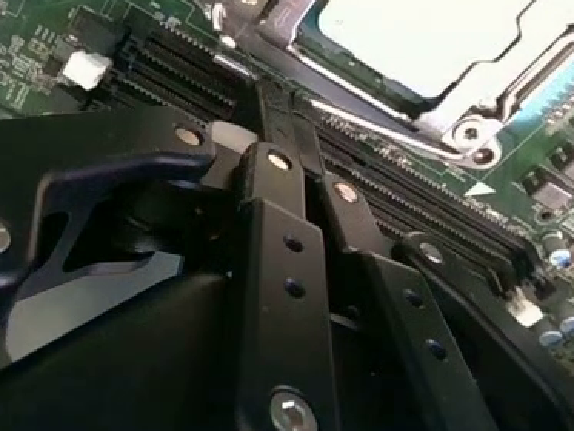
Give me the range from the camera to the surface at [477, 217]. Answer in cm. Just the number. 19
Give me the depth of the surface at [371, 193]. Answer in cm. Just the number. 18
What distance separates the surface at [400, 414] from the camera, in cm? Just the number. 8
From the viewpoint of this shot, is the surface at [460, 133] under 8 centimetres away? No
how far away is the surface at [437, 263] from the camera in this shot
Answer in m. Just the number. 0.12
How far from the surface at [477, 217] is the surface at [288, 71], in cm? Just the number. 8
